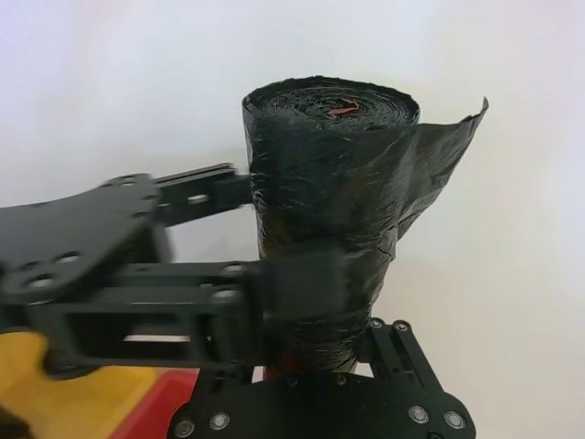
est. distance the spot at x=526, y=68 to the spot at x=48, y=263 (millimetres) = 213
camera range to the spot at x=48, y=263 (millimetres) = 83
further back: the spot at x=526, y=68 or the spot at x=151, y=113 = spot at x=151, y=113
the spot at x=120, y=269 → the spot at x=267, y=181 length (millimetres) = 43
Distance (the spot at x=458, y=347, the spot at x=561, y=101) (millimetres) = 165
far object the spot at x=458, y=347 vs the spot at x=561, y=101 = spot at x=458, y=347
